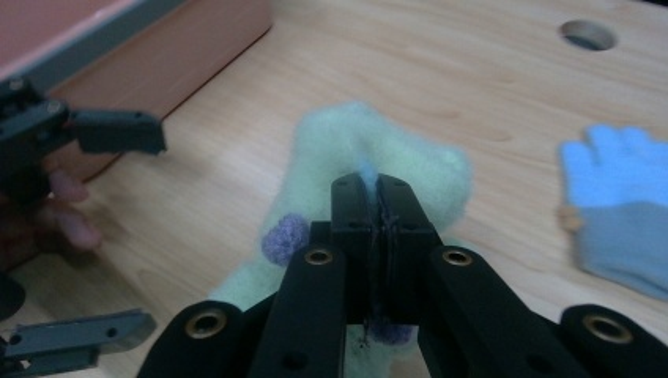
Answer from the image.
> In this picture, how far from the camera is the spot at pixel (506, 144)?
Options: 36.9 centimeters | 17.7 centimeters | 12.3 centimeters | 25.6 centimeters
25.6 centimeters
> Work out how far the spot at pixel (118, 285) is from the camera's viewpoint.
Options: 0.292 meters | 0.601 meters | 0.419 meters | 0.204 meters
0.204 meters
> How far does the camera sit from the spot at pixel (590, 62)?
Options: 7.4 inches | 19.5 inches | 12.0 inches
12.0 inches
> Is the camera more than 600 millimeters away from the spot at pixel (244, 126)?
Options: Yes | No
No
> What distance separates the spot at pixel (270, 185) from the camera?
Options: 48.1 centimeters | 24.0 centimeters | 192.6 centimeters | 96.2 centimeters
24.0 centimeters
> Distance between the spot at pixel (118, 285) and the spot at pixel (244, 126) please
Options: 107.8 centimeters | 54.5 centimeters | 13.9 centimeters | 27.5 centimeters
13.9 centimeters
